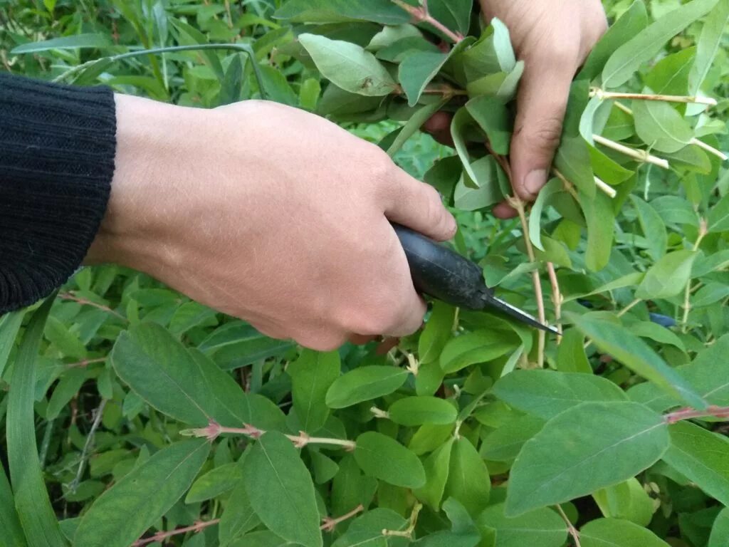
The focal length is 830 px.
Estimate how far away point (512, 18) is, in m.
0.326
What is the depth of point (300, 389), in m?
0.330
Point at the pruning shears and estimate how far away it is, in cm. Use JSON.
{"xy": [453, 277], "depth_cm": 31.6}
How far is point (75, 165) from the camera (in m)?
0.287
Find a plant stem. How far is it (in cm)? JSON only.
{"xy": [257, 433], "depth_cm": 30.7}
